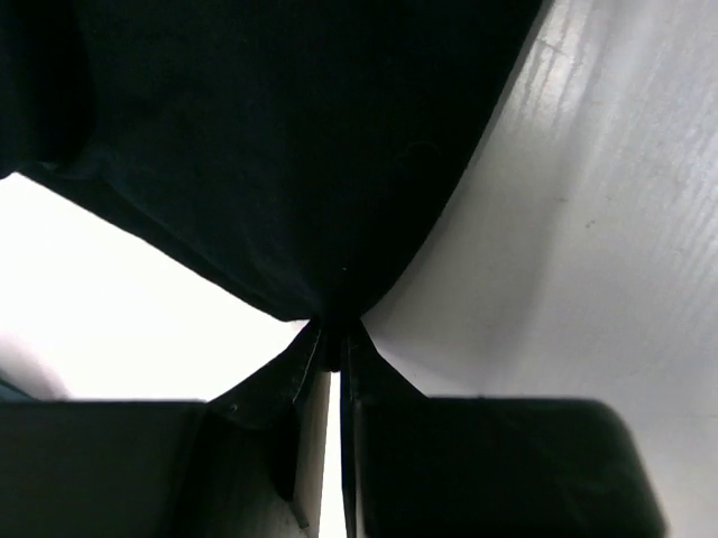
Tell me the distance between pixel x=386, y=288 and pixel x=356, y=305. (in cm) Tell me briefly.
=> Roughly 1.2 cm.
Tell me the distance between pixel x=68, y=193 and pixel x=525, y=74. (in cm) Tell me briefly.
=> Roughly 17.8 cm.
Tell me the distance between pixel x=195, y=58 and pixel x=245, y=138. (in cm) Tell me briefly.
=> Roughly 2.6 cm.
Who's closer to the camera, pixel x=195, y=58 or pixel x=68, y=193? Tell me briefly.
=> It looks like pixel x=195, y=58 is nearer.
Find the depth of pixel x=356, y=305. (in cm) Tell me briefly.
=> 14.1 cm or so.
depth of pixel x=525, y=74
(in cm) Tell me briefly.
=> It's about 9.6 cm away.
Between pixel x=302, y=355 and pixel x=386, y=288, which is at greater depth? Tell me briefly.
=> That's pixel x=386, y=288.
